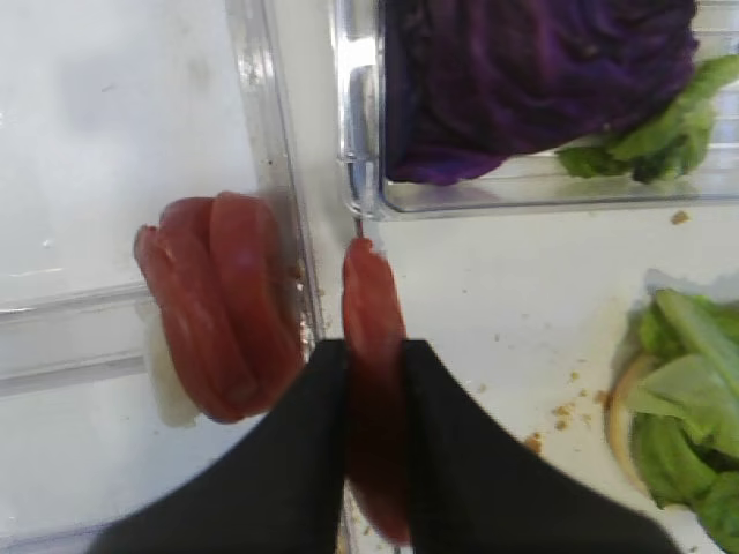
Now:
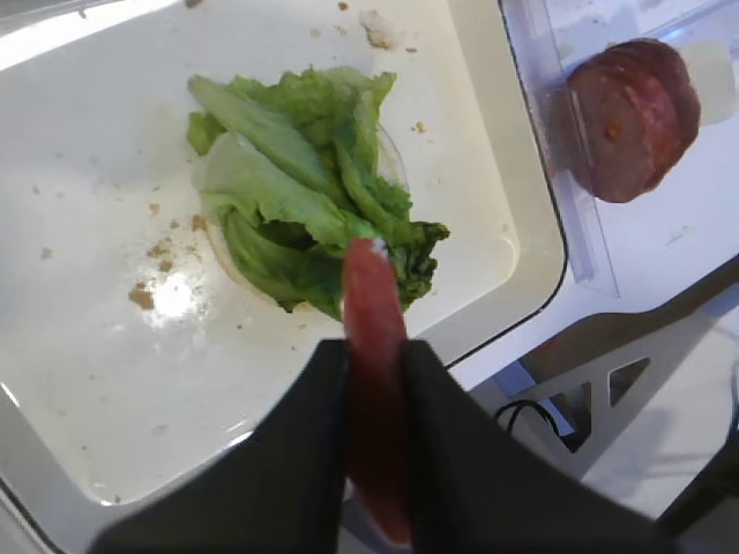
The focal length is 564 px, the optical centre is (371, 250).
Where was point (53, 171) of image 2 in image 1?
[514, 326]
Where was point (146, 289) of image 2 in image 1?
[538, 439]
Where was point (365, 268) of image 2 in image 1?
moved
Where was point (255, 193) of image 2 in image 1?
[720, 423]
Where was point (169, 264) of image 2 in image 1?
[563, 425]
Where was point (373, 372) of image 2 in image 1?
moved
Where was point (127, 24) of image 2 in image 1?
[618, 227]
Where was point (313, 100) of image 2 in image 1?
out of view
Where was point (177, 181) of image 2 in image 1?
[600, 359]
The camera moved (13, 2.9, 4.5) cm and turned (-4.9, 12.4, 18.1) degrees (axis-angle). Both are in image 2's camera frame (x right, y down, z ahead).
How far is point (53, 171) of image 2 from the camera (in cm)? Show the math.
In image 1: (514, 326)
Lens distortion: small
Without the rotation = (514, 326) rotated by (4.9, -12.4, -18.1) degrees = (399, 249)
Disparity in x = 399 - 53 = 346 px
Pixels from centre = 399 - 371 = 28 px
Depth = (focal length * move right - pixels from centre * move ahead) / disparity = (564 * 13 - 28 * 4.5) / 346 = (7332 - 126) / 346 = 7206 / 346 = 20.8 cm
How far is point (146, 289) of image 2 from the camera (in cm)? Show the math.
In image 1: (538, 439)
Lens distortion: small
Without the rotation = (538, 439) rotated by (4.9, -12.4, -18.1) degrees = (450, 342)
Disparity in x = 450 - 146 = 304 px
Pixels from centre = 450 - 371 = 79 px
Depth = (focal length * move right - pixels from centre * move ahead) / disparity = (564 * 13 - 79 * 4.5) / 304 = (7332 - 355.5) / 304 = 6976.5 / 304 = 22.9 cm
